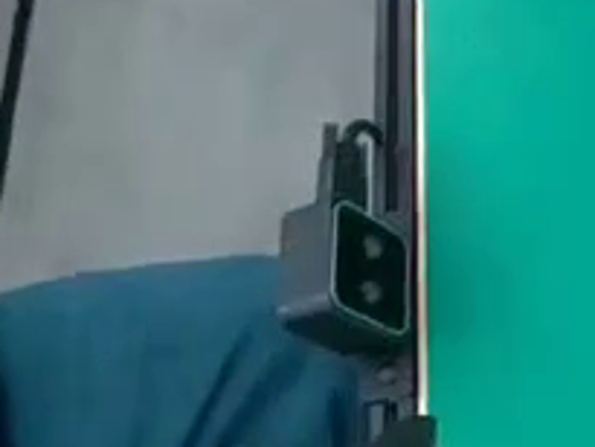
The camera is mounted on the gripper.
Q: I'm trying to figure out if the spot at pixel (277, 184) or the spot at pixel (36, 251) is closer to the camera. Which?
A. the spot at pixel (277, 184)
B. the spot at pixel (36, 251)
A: A.
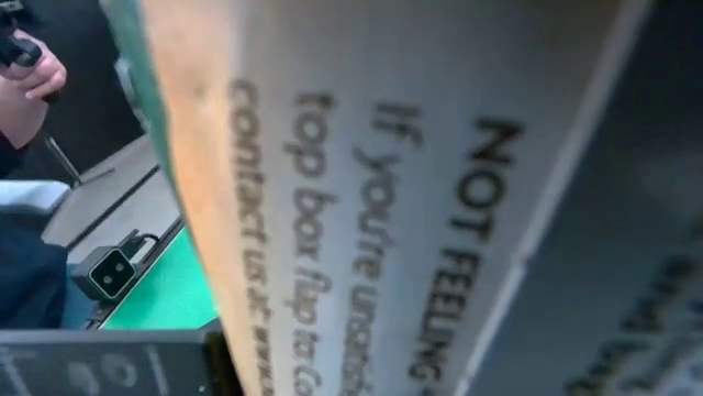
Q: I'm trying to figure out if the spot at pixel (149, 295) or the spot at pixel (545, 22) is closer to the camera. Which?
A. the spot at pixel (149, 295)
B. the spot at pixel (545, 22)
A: B.
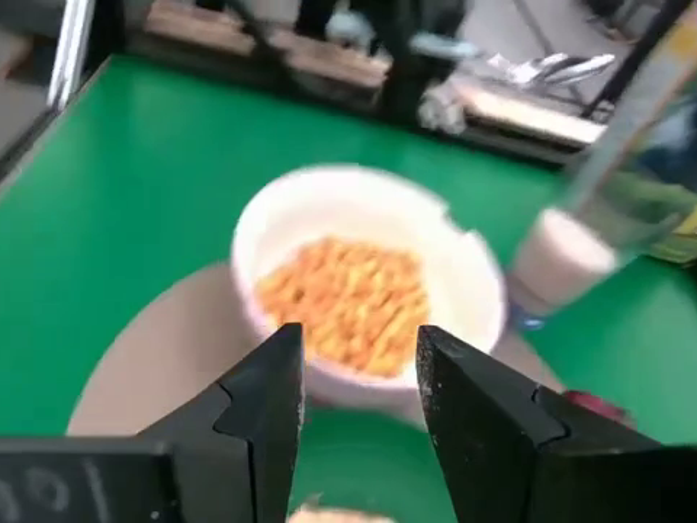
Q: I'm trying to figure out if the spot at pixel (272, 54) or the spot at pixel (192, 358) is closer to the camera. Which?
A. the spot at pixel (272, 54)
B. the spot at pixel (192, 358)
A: B.
